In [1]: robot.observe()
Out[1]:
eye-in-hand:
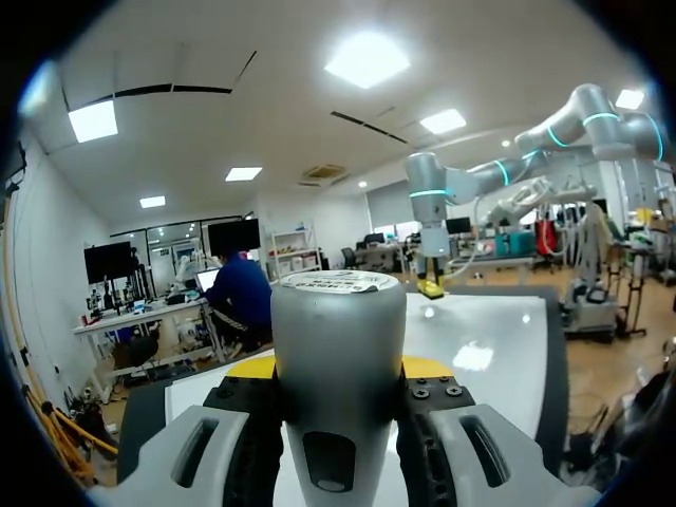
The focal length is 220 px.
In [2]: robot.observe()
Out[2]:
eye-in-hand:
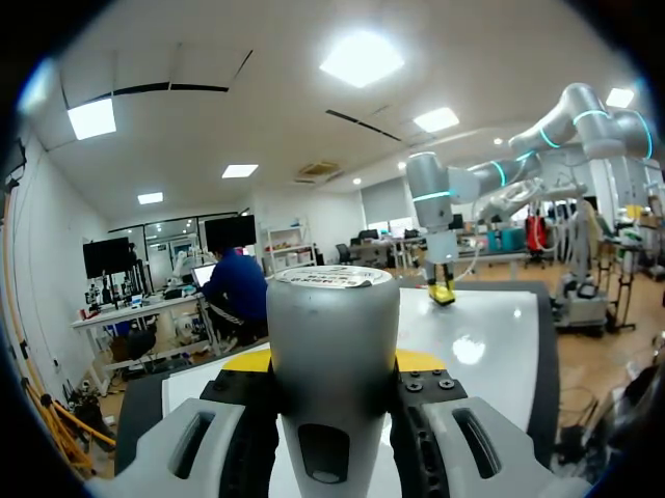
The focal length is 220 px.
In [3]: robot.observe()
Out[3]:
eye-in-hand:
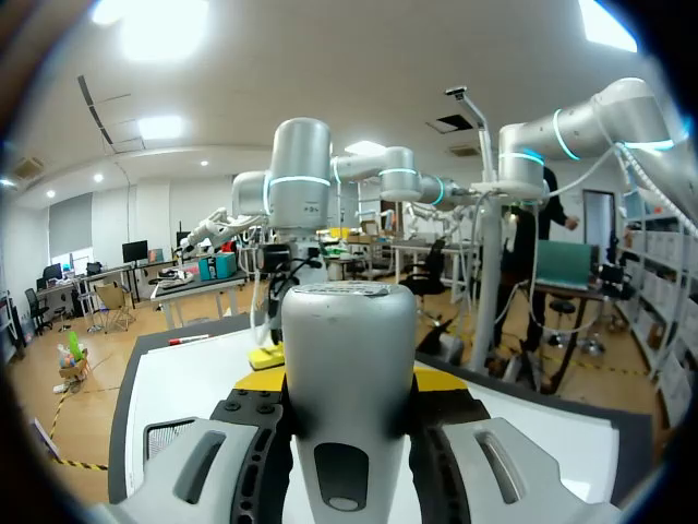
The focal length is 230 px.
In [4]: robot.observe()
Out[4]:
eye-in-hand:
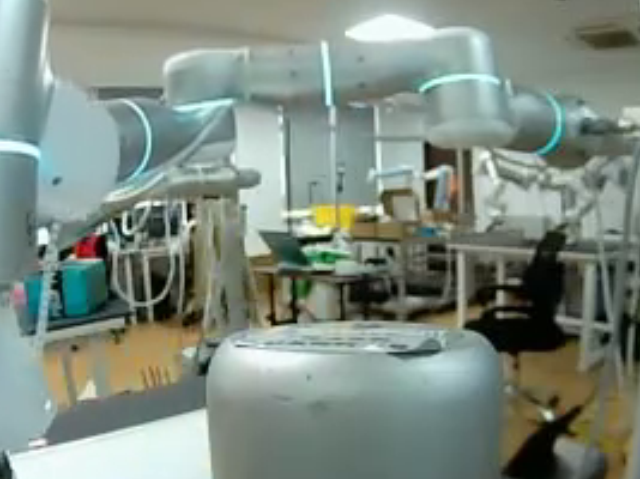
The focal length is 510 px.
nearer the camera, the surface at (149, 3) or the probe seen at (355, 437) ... the probe seen at (355, 437)
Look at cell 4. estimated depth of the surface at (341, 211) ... 5.01 m
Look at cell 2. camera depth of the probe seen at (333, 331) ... 0.07 m
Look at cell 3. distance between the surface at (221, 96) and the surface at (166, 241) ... 3.31 m
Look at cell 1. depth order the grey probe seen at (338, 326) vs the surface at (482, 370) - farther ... the surface at (482, 370)
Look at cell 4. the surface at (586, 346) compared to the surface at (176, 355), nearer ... the surface at (586, 346)
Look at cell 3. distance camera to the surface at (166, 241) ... 3.55 m
